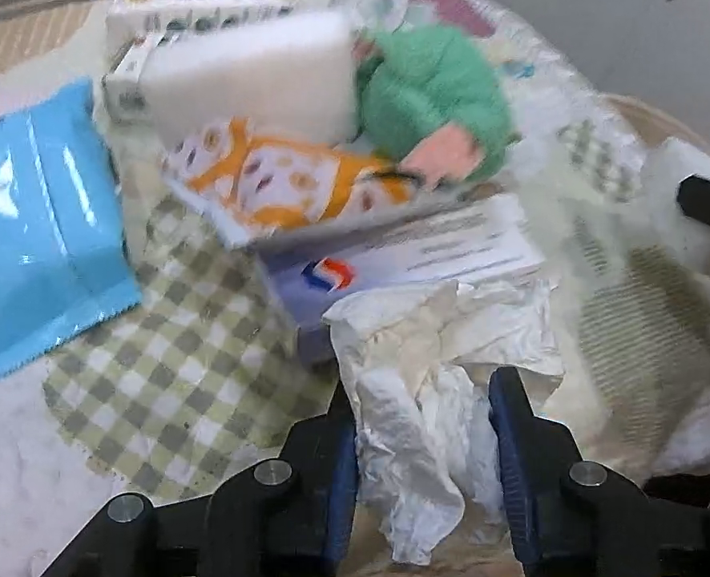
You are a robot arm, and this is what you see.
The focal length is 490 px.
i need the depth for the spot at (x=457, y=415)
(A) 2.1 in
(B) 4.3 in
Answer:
B
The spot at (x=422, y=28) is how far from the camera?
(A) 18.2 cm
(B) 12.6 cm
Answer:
A
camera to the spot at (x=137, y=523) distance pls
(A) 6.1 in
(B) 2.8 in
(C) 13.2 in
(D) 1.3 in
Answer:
B
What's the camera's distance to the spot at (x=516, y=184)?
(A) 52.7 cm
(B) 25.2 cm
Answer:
B
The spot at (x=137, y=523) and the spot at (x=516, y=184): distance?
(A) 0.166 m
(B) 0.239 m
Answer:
B
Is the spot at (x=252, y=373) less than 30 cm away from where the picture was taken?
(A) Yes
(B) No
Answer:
A
